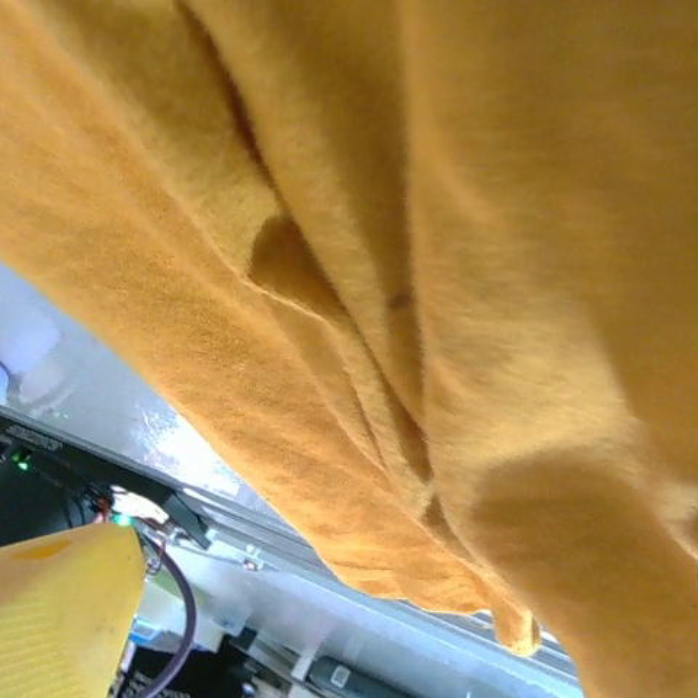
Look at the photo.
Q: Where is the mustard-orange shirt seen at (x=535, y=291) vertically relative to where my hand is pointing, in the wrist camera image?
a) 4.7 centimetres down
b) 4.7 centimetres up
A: b) 4.7 centimetres up
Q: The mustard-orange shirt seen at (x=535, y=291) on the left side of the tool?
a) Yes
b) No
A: b) No
